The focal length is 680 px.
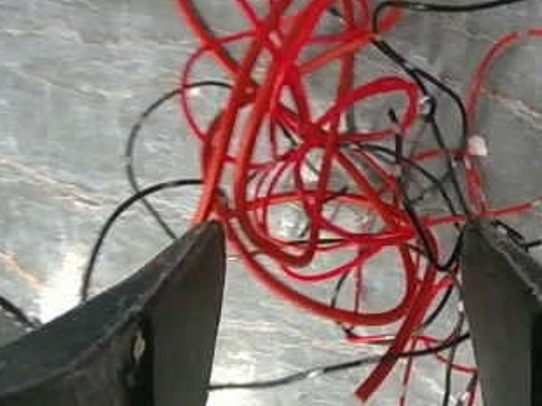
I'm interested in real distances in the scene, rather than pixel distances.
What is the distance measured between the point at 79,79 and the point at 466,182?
0.486 feet

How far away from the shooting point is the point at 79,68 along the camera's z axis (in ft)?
0.851

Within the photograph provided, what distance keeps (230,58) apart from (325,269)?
0.254 ft

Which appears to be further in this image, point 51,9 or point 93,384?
point 51,9

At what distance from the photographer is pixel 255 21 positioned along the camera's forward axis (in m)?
0.221

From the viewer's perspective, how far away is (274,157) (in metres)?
0.221

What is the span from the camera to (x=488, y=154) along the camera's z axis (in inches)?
7.75

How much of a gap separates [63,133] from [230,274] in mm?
86

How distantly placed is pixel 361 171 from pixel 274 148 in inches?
1.14

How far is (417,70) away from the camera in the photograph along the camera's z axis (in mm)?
201

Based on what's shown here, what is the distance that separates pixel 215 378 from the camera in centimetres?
26.4

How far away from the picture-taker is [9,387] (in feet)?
0.229

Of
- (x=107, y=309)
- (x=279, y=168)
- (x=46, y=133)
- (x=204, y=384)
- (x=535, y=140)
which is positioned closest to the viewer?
(x=107, y=309)

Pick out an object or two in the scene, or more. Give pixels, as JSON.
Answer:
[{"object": "cables", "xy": [319, 138]}]

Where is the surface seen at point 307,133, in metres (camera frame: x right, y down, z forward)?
(0.011, -0.021, 0.206)

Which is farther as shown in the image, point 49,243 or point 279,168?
point 49,243

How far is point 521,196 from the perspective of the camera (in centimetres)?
19.5

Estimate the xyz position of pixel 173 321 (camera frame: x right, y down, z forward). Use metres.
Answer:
(-0.015, 0.018, 0.109)
